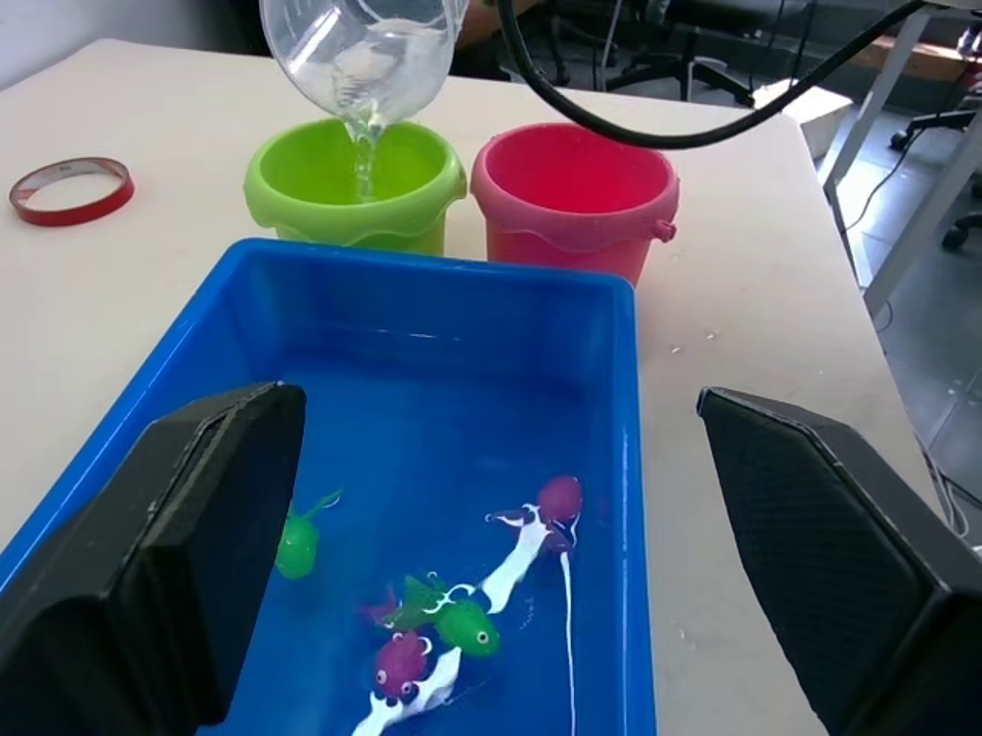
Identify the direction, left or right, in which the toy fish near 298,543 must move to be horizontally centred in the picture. right
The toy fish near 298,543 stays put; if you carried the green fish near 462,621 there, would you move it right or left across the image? left
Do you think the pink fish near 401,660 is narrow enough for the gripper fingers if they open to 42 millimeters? yes
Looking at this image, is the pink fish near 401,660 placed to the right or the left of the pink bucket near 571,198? left
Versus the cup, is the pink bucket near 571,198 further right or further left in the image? right
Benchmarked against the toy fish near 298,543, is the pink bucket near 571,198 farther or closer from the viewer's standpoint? farther
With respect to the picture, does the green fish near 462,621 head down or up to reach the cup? up
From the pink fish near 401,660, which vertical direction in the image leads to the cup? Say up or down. up
